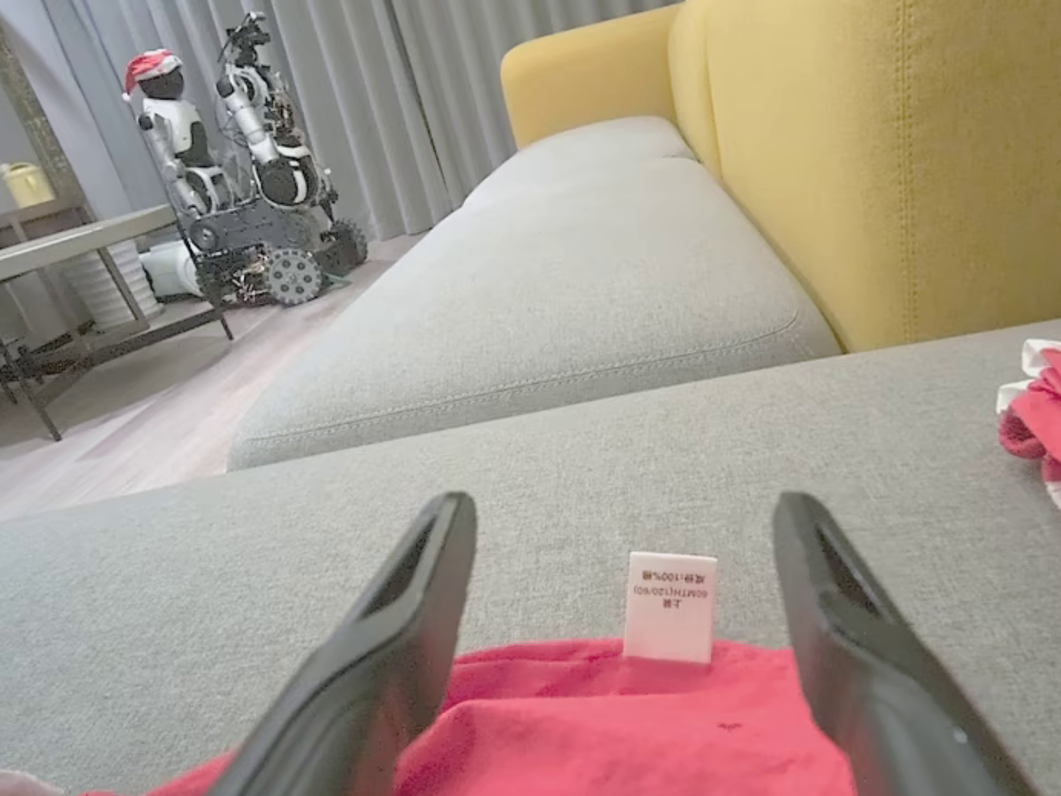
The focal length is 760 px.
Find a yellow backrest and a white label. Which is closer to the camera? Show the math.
Yellow backrest: pixel (1004, 43), depth ≈ 46.6 cm
White label: pixel (670, 578), depth ≈ 22.2 cm
Depths: 22.2 < 46.6
Closer: white label
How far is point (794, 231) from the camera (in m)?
0.806
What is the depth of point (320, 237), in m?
2.966
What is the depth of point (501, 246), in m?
0.954
